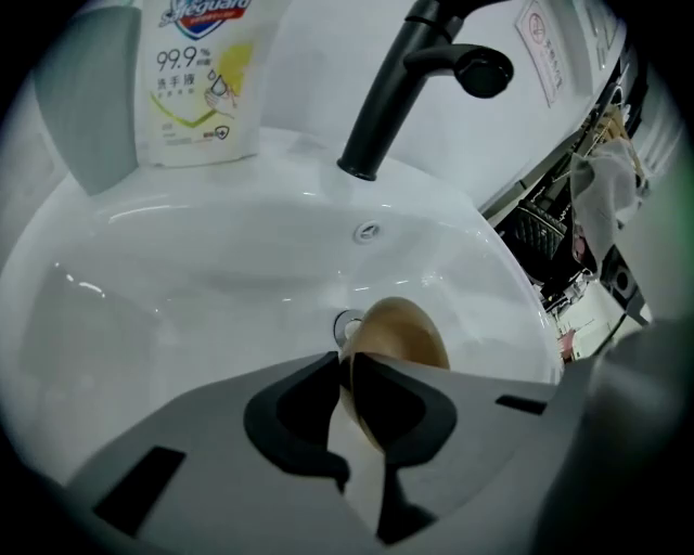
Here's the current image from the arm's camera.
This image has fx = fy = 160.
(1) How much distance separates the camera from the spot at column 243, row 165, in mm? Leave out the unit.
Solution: 107
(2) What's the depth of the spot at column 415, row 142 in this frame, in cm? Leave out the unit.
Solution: 21.4
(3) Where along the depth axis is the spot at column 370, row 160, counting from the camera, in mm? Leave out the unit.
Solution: 139
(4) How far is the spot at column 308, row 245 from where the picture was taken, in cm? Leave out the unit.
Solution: 15.4
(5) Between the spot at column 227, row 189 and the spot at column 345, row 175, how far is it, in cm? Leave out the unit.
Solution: 11.0
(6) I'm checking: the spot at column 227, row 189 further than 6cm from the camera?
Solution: Yes.
